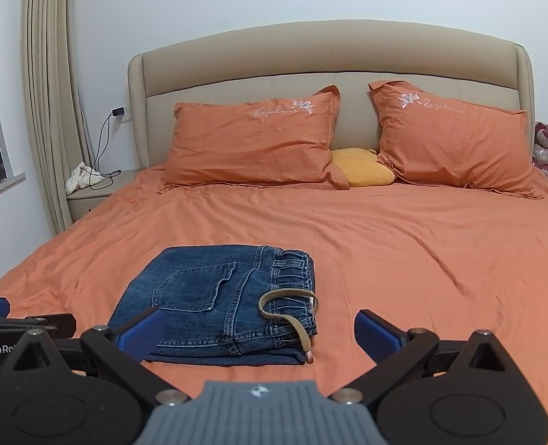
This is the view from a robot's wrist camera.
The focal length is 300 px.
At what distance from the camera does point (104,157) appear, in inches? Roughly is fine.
Somewhere near 62 in.

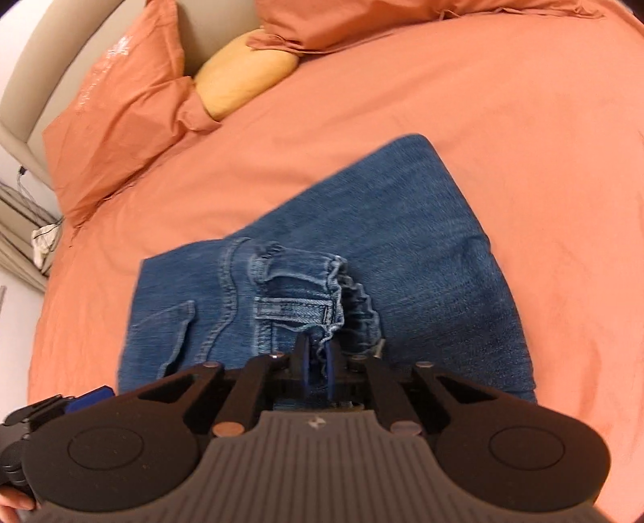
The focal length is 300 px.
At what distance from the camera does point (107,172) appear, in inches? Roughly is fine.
Somewhere near 21 in.

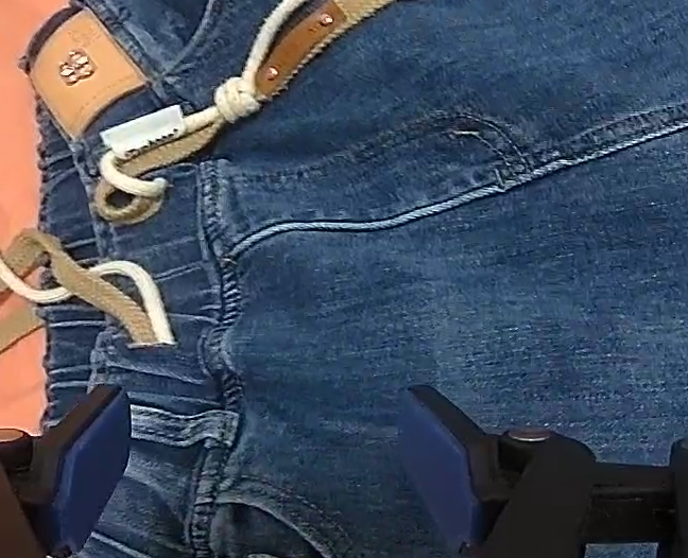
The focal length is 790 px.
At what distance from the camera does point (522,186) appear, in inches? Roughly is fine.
Somewhere near 11 in.

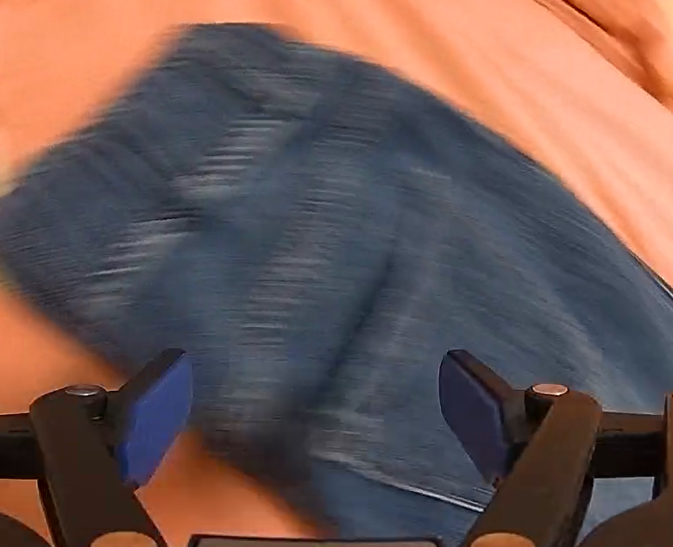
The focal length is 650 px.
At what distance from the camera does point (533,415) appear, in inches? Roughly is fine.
Somewhere near 4 in.

